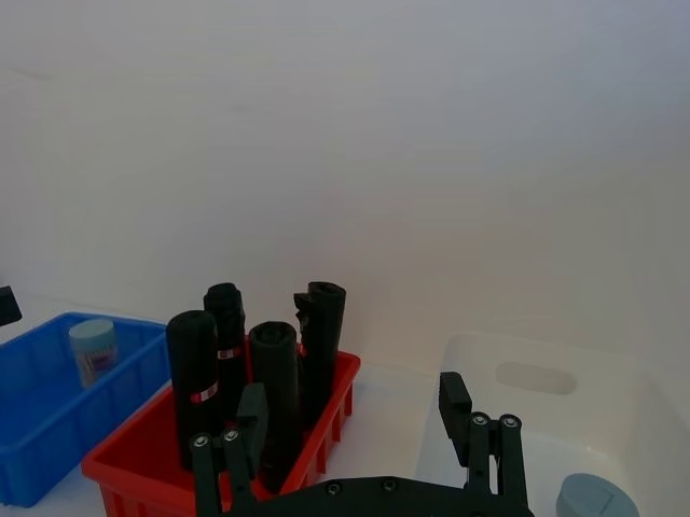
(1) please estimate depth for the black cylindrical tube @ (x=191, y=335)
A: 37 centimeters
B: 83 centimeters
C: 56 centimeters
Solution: A: 37 centimeters
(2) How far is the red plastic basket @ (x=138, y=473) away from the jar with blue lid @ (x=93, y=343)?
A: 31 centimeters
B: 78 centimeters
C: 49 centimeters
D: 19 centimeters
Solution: D: 19 centimeters
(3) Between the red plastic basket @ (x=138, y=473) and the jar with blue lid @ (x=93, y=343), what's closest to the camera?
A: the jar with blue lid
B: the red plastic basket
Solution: B: the red plastic basket
